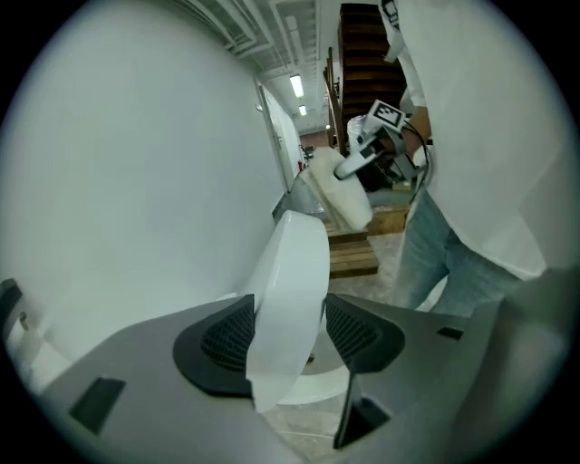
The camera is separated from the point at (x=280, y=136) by 2205 millimeters.
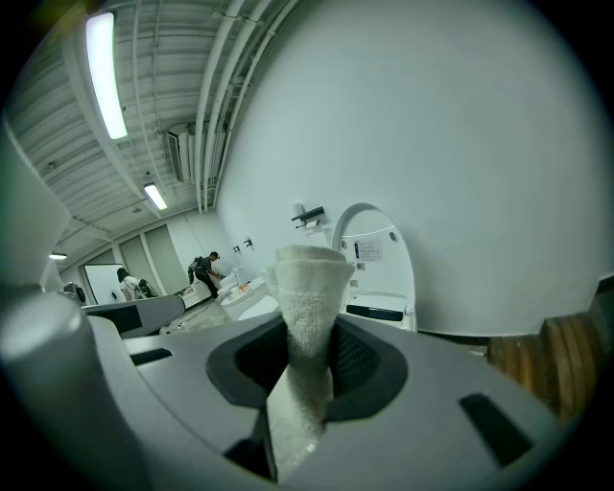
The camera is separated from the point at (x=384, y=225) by 598 millimeters.
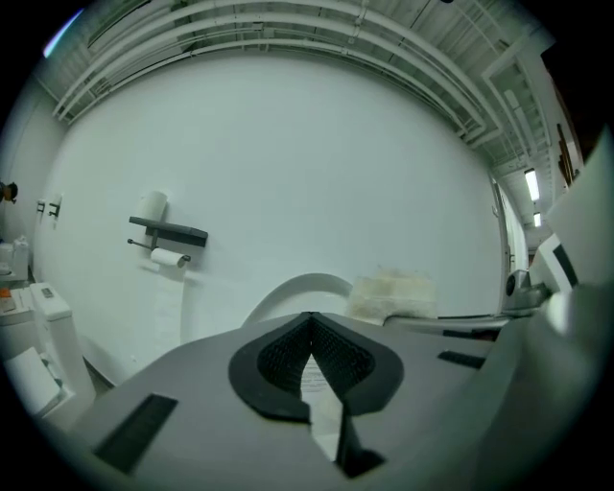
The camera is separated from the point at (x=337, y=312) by 323 millimeters.
